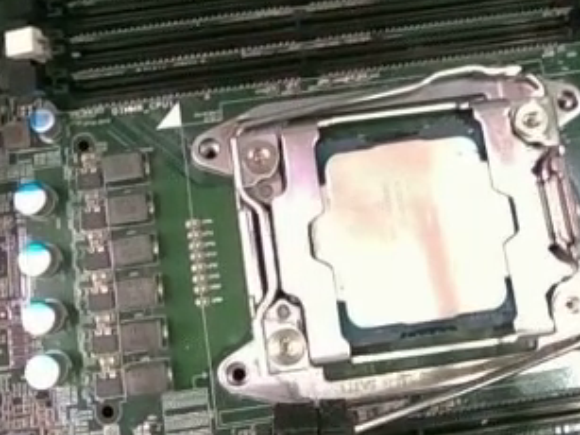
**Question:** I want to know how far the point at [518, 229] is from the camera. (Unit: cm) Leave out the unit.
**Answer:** 18.5

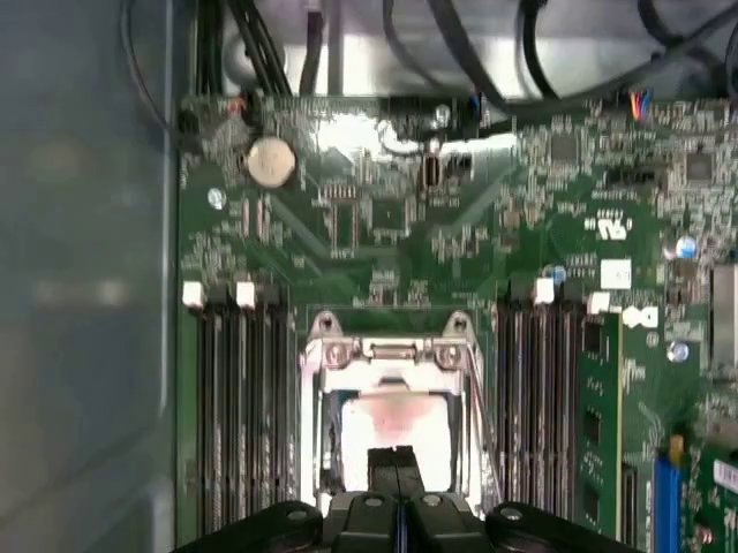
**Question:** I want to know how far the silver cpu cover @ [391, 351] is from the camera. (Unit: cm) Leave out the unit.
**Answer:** 18.6

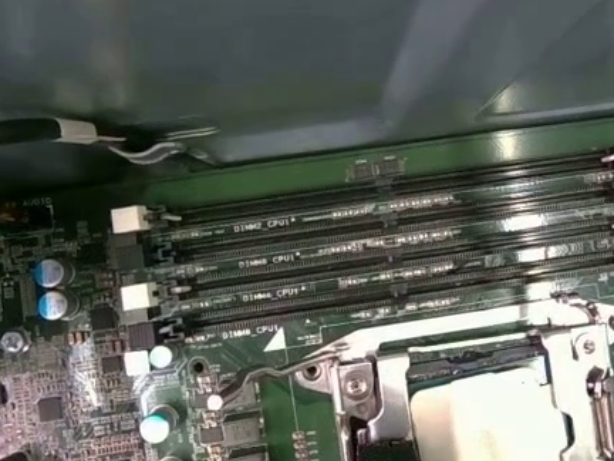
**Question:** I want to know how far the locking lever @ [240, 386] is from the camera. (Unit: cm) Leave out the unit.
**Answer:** 15.7

